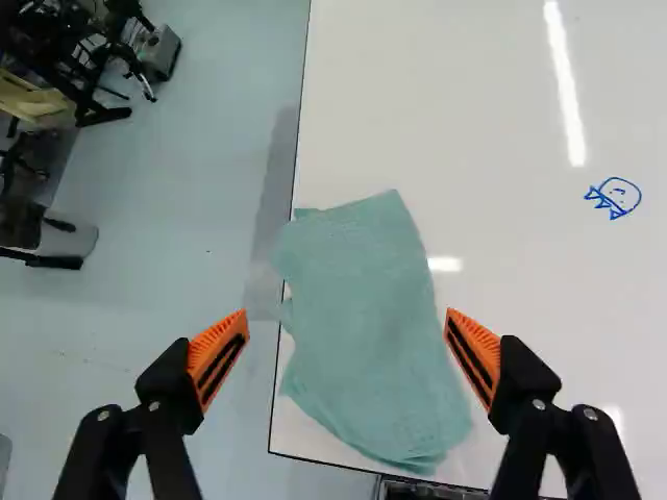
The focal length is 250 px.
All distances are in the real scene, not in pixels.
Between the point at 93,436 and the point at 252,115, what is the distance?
167.4 centimetres

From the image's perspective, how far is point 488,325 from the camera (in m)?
0.228

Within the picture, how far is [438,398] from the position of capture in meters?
0.207

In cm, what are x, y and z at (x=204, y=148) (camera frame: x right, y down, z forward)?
(-82.1, -65.9, 147.4)

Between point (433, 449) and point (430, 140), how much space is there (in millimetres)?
304

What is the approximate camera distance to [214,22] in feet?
5.766

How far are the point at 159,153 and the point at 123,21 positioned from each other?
796mm

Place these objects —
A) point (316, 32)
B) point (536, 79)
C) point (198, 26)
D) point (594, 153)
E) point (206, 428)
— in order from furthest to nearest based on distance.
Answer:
point (198, 26) → point (206, 428) → point (316, 32) → point (536, 79) → point (594, 153)

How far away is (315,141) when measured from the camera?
0.327 metres

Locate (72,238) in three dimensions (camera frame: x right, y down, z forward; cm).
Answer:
(-154.7, -12.2, 138.9)

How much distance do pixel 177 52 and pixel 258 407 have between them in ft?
7.952

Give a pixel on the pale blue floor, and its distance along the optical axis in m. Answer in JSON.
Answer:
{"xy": [198, 271], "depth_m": 1.275}

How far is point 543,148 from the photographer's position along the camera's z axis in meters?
0.252

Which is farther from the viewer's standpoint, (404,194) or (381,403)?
(404,194)

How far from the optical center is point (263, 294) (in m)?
1.151

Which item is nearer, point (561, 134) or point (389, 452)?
point (389, 452)

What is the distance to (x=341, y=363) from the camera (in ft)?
0.784

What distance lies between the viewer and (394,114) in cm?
30.6
